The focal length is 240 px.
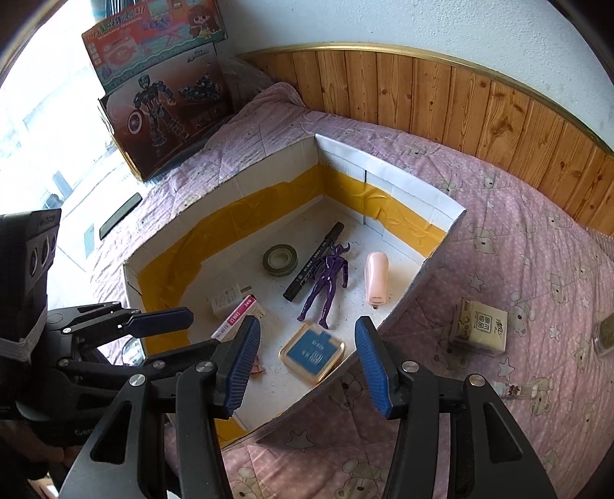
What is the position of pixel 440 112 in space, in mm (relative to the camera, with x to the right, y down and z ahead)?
(311, -344, 405)

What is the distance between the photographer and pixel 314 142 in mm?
303

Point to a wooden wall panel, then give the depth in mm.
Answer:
[461,96], 338 mm

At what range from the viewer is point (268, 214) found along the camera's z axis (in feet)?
1.090

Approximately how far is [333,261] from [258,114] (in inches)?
23.09

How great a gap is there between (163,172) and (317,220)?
1.782 feet

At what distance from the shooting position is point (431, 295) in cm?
26.9

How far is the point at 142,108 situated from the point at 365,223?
0.714m

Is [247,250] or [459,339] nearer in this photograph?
[459,339]

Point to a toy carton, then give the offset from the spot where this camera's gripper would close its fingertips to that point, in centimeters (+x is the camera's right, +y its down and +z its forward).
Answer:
(161,88), offset (-45.0, -56.7, 35.0)

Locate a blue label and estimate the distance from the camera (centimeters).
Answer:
(313,353), 20.4 centimeters

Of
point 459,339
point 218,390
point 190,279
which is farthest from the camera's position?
point 190,279

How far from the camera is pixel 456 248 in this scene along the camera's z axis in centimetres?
30.0

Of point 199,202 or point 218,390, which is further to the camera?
point 199,202

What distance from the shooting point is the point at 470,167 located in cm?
39.6

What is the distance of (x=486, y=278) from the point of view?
26.4 centimetres

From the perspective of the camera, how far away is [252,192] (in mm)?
291

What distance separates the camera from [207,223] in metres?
0.271

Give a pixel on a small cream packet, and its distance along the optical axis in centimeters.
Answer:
(482, 326), 20.9 centimeters

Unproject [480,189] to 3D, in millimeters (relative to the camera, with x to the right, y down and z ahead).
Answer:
(347, -143, 362)

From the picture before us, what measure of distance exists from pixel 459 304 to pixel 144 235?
582 mm

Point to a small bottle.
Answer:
[514, 392]
